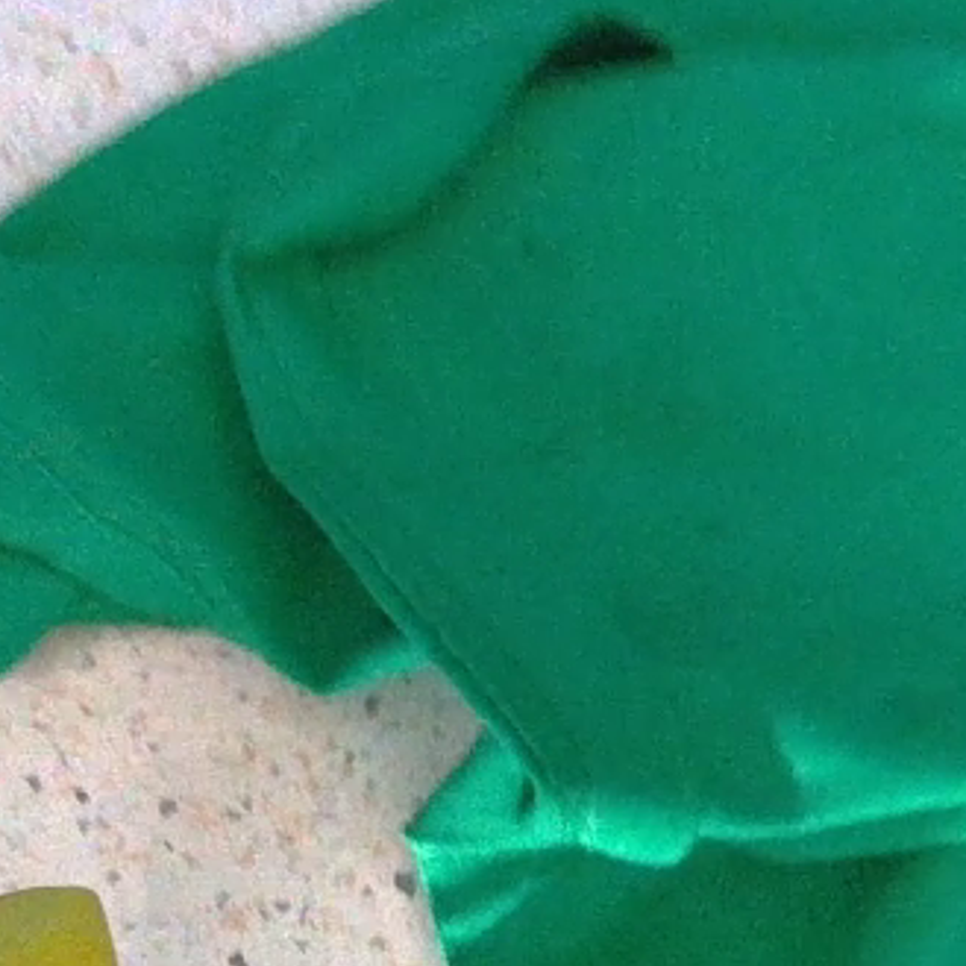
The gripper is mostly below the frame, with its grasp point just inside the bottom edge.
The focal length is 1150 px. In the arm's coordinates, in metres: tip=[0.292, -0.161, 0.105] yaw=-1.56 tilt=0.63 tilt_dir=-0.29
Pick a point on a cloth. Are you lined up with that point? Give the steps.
Cloth: pixel (867, 321)
Where the gripper would land if lowered vertically: (487, 851)
Error right in the image ~ 0.058 m
Error up in the image ~ 0.078 m
Image right, in the arm's axes = (cos(yaw), sin(yaw)) = (cos(-1.56), sin(-1.56)) = (0.011, -1.000)
Image up, in the arm's axes = (-sin(yaw), cos(yaw)) = (1.000, 0.011)
Move = error right * image right + error up * image up = 0.058 * (0.011, -1.000) + 0.078 * (1.000, 0.011) = (0.079, -0.057) m
New position = tip + move = (0.292, -0.161) + (0.079, -0.057) = (0.371, -0.218) m
Distance to move = sqrt(0.079**2 + (-0.057)**2) = 0.097 m
Lined up (within 0.02 m)? 0.097 >= 0.02, so no
